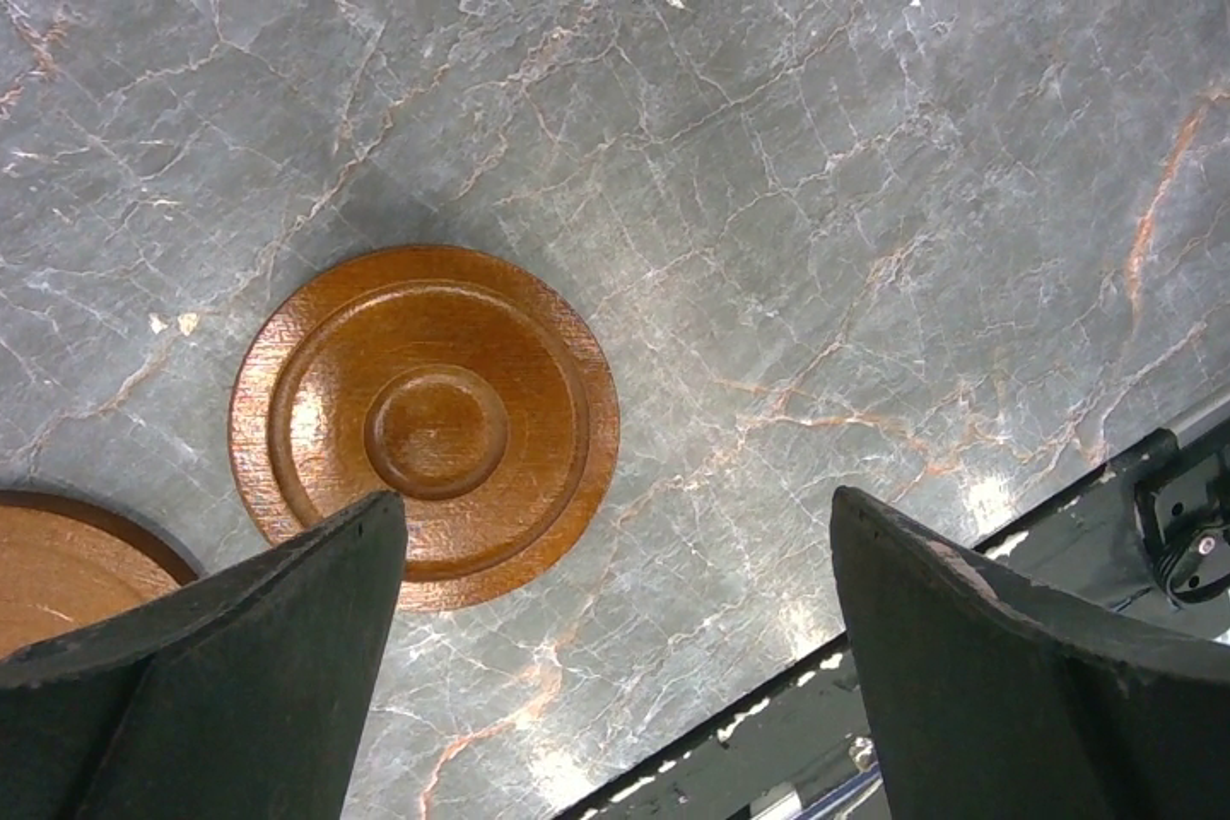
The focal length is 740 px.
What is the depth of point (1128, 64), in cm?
25.5
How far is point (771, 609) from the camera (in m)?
0.27
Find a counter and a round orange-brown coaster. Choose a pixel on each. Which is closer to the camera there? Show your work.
Counter: at (844, 257), depth: about 24.4 cm
Round orange-brown coaster: at (426, 424), depth: about 21.5 cm
Compare the depths: 21.5 < 24.4
Answer: round orange-brown coaster
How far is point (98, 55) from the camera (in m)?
0.18
